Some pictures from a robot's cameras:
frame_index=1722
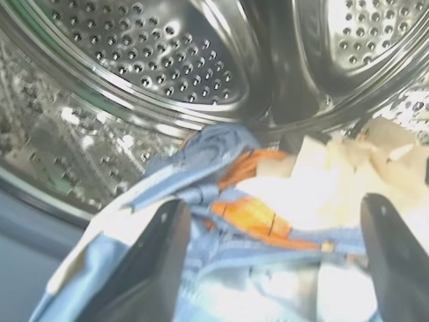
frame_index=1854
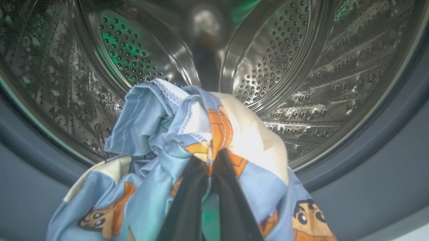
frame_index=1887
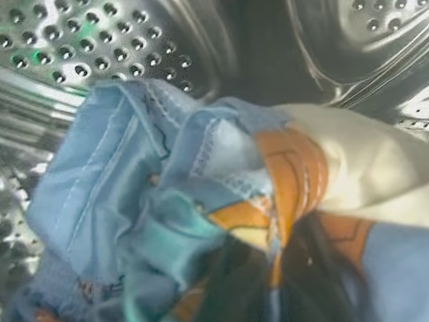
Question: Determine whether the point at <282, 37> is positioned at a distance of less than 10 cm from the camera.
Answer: no

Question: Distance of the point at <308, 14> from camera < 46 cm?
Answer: yes

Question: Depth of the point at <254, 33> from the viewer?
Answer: ~26.9 cm

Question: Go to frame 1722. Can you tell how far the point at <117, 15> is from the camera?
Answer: ~42.9 cm

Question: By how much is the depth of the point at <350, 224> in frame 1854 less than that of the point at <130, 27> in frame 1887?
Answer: 16.3 cm

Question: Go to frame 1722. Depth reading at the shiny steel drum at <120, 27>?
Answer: ~43.6 cm

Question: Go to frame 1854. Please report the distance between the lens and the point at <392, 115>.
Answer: ~10.8 cm

